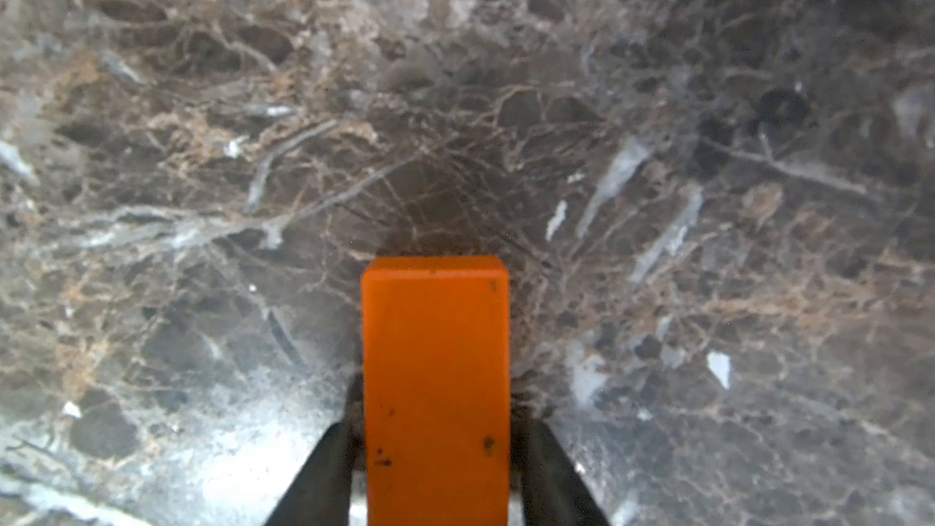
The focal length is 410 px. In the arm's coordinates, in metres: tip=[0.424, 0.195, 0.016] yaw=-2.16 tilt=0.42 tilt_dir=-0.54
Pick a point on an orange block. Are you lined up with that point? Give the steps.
Orange block: pixel (434, 302)
Where the gripper would land: (433, 442)
Error right in the picture ≈ 0.000 m
Error up in the picture ≈ 0.035 m
Picture right, in the arm's axes = (cos(yaw), sin(yaw)) = (cos(-2.16), sin(-2.16)) = (-0.556, -0.831)
Picture up, in the arm's axes = (-sin(yaw), cos(yaw)) = (0.831, -0.556)
Move = error right * picture right + error up * picture up = 0.000 * (-0.556, -0.831) + 0.035 * (0.831, -0.556) = (0.029, -0.019) m
New position = tip + move = (0.424, 0.195) + (0.029, -0.019) = (0.453, 0.176) m
Length of the move = sqrt(0.029^2 + (-0.019)^2) = 0.035 m
Lined up (within 0.02 m)? 0.035 >= 0.02, so no
